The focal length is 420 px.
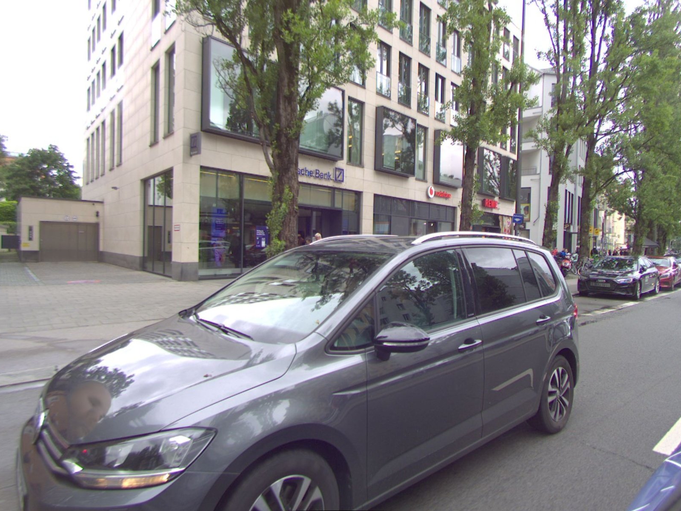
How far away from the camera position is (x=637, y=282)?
14.0m

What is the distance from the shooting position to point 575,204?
161ft

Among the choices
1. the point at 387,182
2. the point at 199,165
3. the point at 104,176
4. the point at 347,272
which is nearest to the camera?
the point at 347,272

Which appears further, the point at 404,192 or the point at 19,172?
the point at 19,172

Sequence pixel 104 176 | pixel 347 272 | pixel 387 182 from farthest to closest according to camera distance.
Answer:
pixel 104 176, pixel 387 182, pixel 347 272

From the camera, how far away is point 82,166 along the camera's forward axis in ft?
102

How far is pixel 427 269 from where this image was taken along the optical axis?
320 centimetres

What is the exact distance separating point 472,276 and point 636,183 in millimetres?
43805

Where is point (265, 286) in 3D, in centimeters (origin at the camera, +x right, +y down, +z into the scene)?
(-60, 24, 339)

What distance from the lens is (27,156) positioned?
7055cm

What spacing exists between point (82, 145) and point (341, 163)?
22.6 metres

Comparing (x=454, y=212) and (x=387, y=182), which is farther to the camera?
(x=454, y=212)

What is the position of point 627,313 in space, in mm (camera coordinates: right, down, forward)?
(7248, 1401, 10705)

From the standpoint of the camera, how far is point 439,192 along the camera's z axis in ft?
85.1

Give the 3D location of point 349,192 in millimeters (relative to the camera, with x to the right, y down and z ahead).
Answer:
(458, -3116, 21739)

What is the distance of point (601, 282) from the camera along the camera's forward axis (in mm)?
14297

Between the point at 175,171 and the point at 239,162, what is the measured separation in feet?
7.59

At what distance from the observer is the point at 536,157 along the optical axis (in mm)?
44672

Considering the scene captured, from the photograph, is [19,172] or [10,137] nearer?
[10,137]

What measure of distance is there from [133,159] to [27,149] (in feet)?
226

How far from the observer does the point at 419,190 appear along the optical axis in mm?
24524

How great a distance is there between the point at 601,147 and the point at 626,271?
51.4ft

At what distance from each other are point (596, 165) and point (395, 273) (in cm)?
2776
